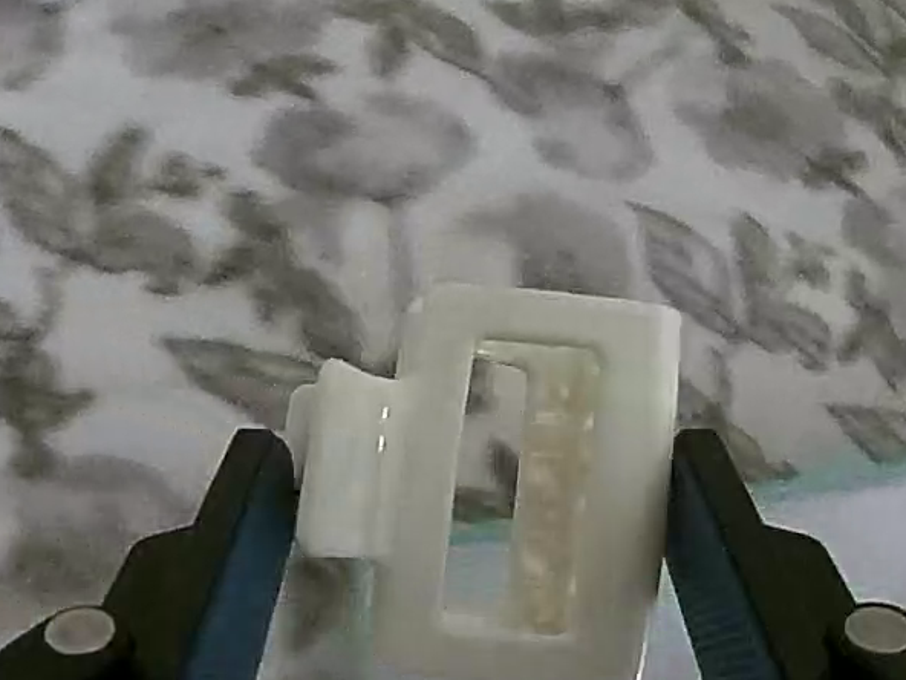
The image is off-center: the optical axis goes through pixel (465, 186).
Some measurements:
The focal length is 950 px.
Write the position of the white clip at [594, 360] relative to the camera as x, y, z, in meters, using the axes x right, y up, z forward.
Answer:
(0.016, -0.019, 0.118)
